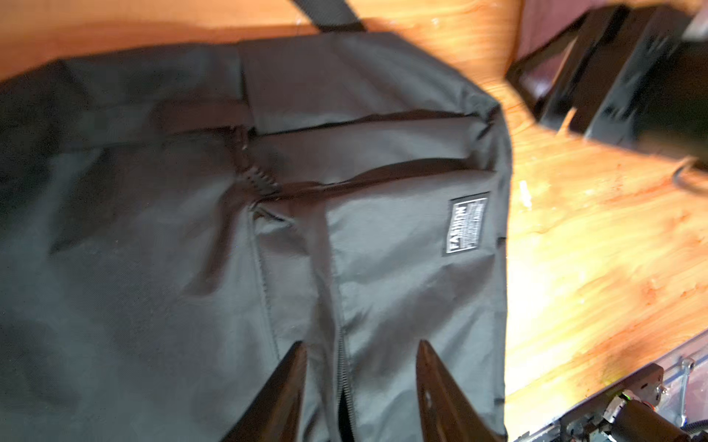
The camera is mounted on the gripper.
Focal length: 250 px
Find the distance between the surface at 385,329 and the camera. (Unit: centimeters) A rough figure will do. about 18 cm
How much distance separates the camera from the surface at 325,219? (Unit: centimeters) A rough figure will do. about 15 cm
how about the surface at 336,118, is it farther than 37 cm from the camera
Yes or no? no
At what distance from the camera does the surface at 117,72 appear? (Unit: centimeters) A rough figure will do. about 14 cm
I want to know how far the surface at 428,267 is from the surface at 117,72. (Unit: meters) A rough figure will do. about 0.22 m
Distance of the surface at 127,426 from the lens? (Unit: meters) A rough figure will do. about 0.15 m
